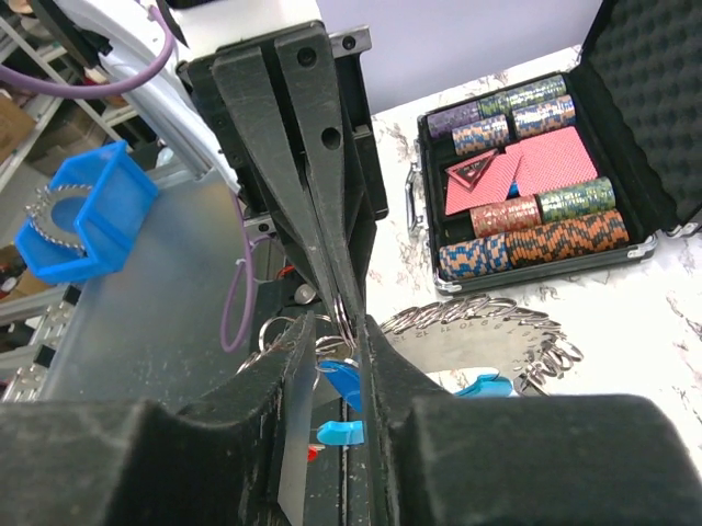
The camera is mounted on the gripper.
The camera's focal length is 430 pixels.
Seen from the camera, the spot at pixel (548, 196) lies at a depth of 44.4 cm.
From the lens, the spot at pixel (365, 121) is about 21.3 cm away.
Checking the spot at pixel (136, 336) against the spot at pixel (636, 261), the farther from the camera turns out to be the spot at pixel (136, 336).
